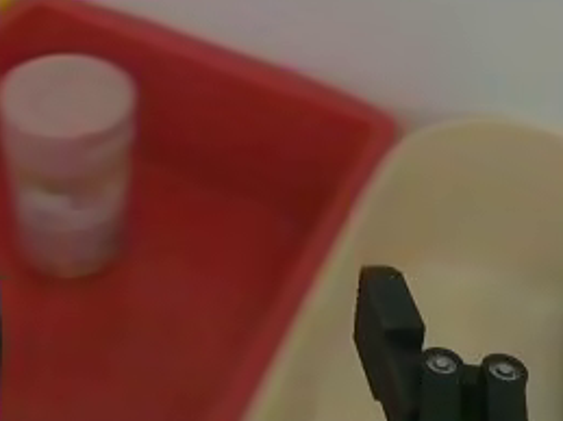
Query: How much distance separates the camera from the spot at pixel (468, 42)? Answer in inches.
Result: ~13.3 in
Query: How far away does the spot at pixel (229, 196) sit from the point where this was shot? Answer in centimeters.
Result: ~39.1 cm
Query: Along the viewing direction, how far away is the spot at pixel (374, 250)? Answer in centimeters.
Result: ~33.1 cm
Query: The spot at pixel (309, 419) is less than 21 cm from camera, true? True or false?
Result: False
